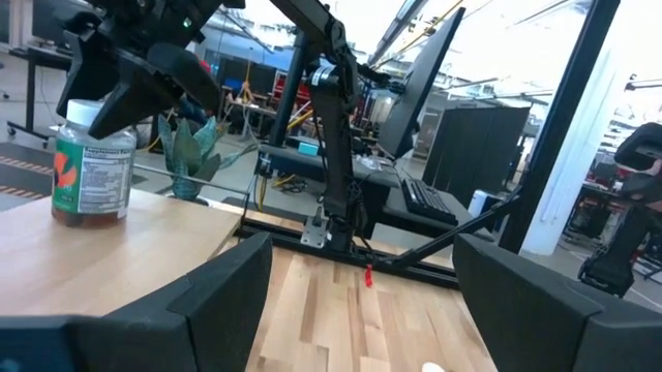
the shelf board near (114, 258) left-right relation to gripper:
left
the label near (93, 171) left-right relation to gripper:
left
the shelf board near (114, 258) camera range (millimeters):
280
remaining fingertip advance to the label near (93, 171) (millimeters):
189
